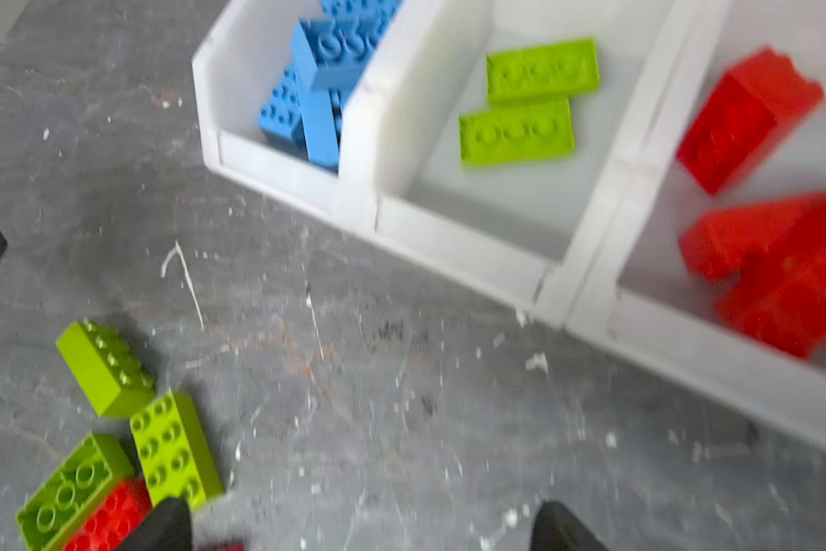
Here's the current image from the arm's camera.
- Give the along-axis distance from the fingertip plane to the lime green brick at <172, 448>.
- Approx. 12.7 centimeters.
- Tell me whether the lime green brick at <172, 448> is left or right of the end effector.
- Hmm, left.
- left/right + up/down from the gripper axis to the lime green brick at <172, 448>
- Move 10.7 centimeters left and 12.0 centimeters down.
